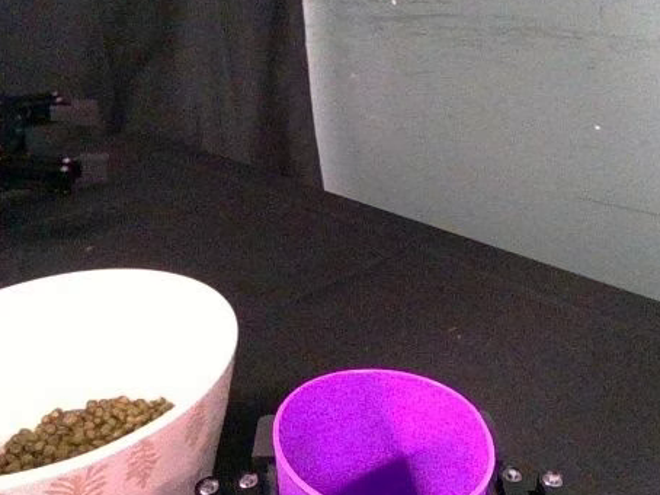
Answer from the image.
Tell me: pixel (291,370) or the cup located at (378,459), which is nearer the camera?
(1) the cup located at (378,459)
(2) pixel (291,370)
1
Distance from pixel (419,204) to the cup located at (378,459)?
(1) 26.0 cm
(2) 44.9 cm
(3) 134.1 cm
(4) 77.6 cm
4
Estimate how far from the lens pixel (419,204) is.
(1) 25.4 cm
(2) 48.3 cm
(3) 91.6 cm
3
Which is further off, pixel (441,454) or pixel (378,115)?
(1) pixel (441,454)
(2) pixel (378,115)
2
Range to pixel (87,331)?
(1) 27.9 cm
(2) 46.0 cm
1
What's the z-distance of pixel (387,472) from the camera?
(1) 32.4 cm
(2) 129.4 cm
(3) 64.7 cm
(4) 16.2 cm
4
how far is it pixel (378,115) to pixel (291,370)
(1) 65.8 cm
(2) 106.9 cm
1
